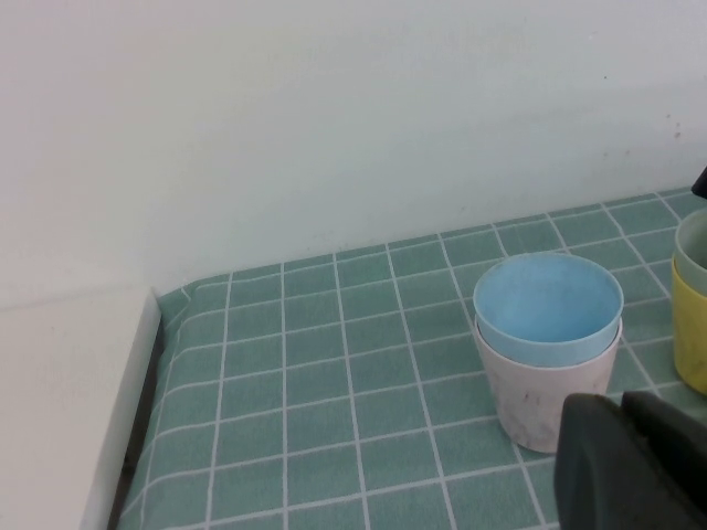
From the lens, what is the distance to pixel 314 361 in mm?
531

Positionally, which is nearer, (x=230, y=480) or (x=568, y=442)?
(x=568, y=442)

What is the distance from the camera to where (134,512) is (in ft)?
1.48

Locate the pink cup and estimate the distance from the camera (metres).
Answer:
(540, 398), 0.375 metres

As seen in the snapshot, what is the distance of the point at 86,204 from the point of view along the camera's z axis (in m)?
0.61

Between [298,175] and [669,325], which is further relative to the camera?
[298,175]

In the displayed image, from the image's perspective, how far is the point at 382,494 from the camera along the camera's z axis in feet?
1.37

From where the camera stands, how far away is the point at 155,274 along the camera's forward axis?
2.163 ft

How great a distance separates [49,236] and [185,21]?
0.24 m

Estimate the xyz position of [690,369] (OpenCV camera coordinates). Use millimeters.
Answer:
(215, 63, 433)

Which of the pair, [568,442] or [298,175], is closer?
[568,442]

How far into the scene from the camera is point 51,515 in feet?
1.46

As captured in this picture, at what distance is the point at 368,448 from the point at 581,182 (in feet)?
1.14

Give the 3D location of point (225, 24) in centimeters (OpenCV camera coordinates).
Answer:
(-10.1, -19.4, 53.1)

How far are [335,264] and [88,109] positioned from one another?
25.1 cm

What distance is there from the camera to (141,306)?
24.89 inches

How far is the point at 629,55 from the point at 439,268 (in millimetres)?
240

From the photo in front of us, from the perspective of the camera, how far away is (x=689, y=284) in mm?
399
